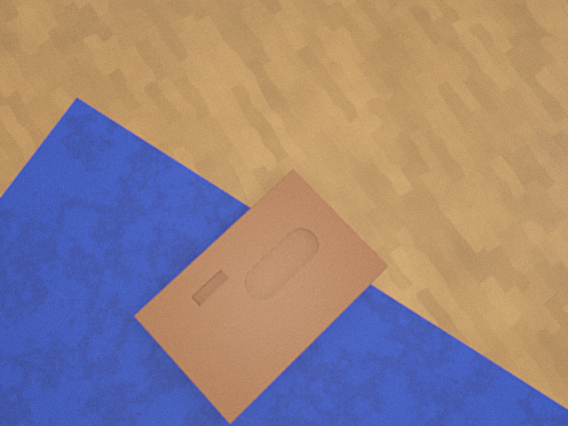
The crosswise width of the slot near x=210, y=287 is 1 cm.
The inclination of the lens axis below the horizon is 80 deg.
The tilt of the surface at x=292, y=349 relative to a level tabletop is 0 deg.
